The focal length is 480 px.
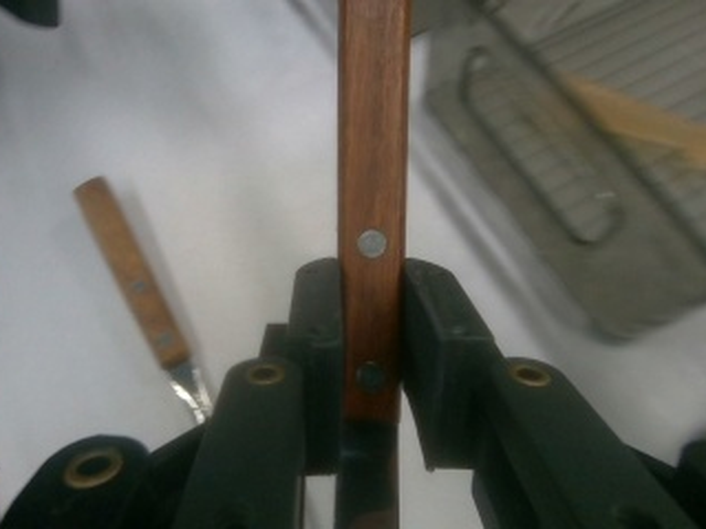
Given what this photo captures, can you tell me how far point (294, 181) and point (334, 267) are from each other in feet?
0.490

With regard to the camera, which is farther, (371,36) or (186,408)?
(186,408)

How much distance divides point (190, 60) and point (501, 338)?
221 mm

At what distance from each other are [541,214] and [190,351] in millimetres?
153

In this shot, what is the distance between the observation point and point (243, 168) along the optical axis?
0.236 m

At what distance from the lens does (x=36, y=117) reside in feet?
0.839

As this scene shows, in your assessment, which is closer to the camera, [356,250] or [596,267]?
[356,250]

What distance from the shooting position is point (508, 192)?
0.208 meters

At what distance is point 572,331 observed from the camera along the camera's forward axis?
198mm

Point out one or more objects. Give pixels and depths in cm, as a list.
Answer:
- riveted wooden handle (373, 166): 8.5 cm

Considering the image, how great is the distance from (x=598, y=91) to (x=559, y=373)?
0.634 feet

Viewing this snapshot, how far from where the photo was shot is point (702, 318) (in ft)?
0.648

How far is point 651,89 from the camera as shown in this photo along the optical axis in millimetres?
240

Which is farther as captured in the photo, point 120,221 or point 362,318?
point 120,221

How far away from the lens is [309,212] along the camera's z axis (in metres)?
0.225

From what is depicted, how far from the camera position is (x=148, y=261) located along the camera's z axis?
0.219 metres

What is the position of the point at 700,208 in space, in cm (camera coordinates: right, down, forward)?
(15.1, -2.4, 21.5)

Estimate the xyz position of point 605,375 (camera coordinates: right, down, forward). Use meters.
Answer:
(0.098, 0.043, 0.191)
